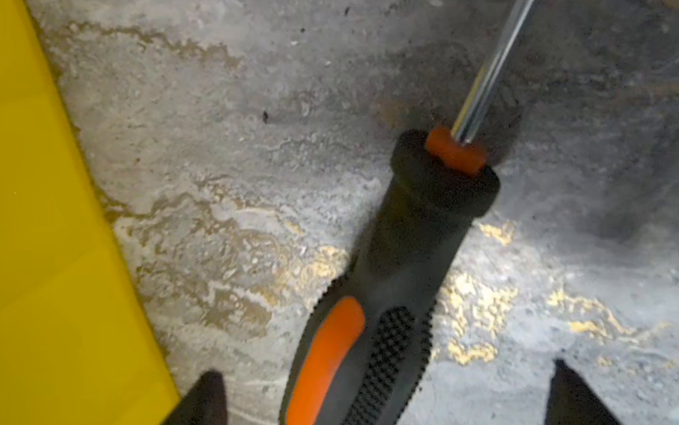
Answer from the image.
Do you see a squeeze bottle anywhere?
no
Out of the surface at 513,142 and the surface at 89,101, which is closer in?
the surface at 513,142
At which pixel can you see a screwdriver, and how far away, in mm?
379,298, 119 millimetres
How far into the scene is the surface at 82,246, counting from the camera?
163 millimetres
